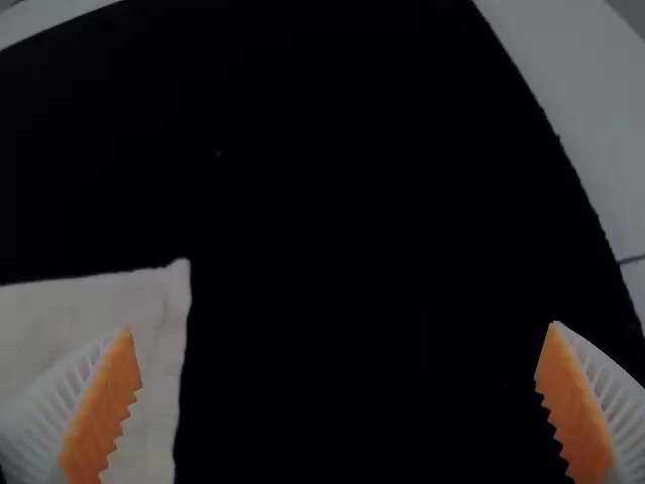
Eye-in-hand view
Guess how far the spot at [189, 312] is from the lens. ~13.0 in
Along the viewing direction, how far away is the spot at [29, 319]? ~13.6 in
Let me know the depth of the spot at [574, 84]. ~16.5 in
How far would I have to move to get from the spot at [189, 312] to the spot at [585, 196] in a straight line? ~10.6 in
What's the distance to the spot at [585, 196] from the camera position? ~13.4 in
